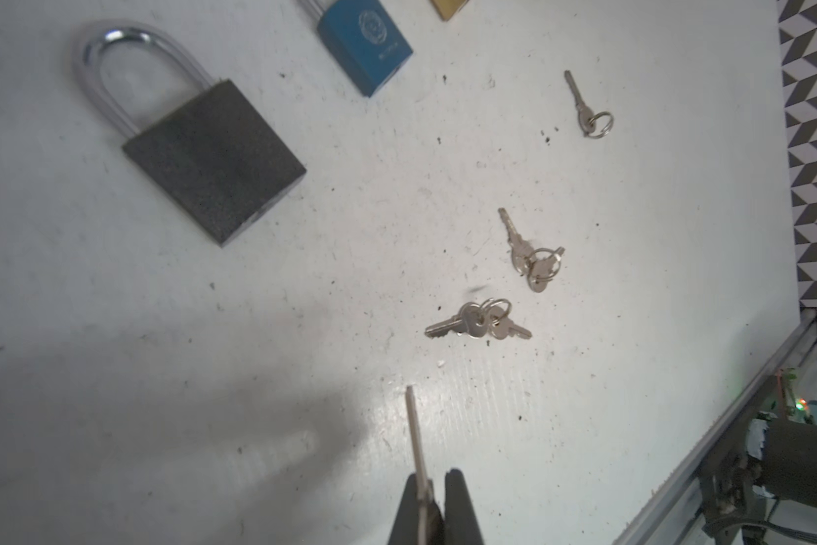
The grey padlock at column 213, row 154 width (centimeters)? Format: JSON
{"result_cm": 2.9}
Which of the grey padlock at column 213, row 154 and the key at column 523, row 250 is at the front, depth-wise? Format: JSON
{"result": "grey padlock"}
Distance, the key at column 523, row 250 to the blue padlock at column 362, row 36 (centimeters)? Format: JSON
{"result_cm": 10.5}
Looking at this photo, what's the depth of the blue padlock at column 362, row 36 (centimeters)? Format: JSON
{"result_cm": 11.2}
